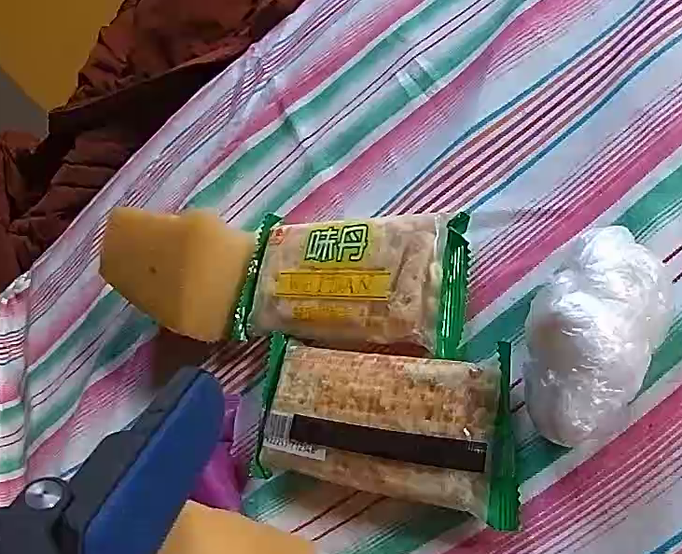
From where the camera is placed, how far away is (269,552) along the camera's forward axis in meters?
0.193

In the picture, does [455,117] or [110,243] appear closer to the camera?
[455,117]

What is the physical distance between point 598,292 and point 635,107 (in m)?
0.095

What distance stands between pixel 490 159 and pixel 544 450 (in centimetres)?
12.2

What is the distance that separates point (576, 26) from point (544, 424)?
0.182 m

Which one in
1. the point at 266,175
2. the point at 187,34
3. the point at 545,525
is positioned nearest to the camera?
the point at 545,525

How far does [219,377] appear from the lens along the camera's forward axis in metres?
0.279

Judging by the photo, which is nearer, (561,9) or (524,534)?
(524,534)

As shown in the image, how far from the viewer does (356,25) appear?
1.071 feet

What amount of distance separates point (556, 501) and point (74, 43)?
0.942 meters

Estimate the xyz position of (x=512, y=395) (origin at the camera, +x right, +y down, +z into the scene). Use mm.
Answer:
(58, 42, 191)

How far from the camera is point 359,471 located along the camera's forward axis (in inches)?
7.60

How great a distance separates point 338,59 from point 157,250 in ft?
0.509

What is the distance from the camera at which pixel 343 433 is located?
0.659ft

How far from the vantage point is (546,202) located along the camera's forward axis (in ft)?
0.685

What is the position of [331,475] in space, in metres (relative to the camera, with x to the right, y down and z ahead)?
(-0.006, 0.072, 0.202)

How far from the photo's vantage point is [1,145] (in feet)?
1.966

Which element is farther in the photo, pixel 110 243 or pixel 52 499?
pixel 110 243

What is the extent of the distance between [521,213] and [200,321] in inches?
5.89

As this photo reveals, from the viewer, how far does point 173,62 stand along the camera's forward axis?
48.5cm

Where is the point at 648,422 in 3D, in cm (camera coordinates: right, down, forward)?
(9.3, 4.8, 15.6)

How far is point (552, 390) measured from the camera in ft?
0.515

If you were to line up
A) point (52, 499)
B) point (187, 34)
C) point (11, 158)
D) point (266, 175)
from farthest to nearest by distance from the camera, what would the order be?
point (11, 158) → point (187, 34) → point (266, 175) → point (52, 499)
